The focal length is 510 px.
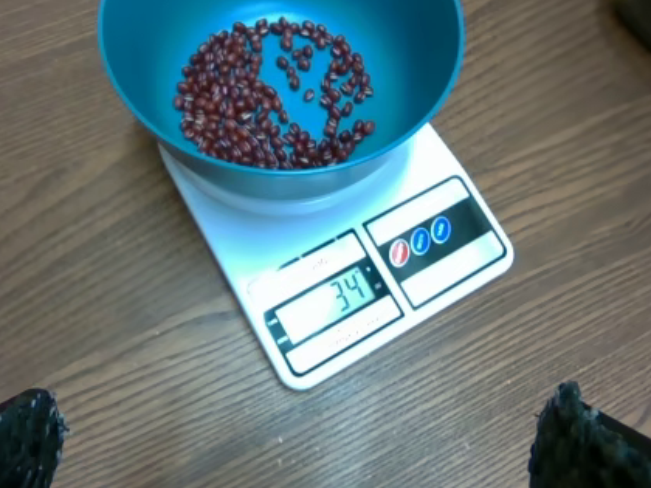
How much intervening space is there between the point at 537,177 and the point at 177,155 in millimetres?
231

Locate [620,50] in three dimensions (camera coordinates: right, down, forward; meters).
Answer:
(0.217, -0.142, 0.374)

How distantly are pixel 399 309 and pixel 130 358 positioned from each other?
146mm

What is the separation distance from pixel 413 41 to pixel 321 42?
0.058 m

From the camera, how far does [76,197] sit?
11.63 inches

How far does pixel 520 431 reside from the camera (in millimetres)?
271

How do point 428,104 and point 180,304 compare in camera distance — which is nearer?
point 428,104

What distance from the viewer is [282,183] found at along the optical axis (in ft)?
0.698

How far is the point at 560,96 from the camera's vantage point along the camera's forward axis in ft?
1.163

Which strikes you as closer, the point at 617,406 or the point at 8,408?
the point at 8,408

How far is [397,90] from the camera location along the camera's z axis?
27.9 centimetres

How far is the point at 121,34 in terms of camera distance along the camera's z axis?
0.760ft

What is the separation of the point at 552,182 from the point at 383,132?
0.421ft

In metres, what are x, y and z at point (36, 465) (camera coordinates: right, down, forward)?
(-0.051, 0.039, 0.086)

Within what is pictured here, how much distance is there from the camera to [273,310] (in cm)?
26.3

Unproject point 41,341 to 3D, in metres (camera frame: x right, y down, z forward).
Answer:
(-0.153, 0.053, 0.264)

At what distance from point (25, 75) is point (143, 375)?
0.710ft

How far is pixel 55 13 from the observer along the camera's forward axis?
34.3 centimetres

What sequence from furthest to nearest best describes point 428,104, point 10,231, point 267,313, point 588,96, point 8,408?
point 588,96, point 10,231, point 267,313, point 428,104, point 8,408

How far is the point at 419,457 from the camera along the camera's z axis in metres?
0.262

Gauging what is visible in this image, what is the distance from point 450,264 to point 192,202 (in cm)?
14.7

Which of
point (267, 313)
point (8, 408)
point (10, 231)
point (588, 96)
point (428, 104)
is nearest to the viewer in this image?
point (8, 408)

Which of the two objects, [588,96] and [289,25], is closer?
[289,25]
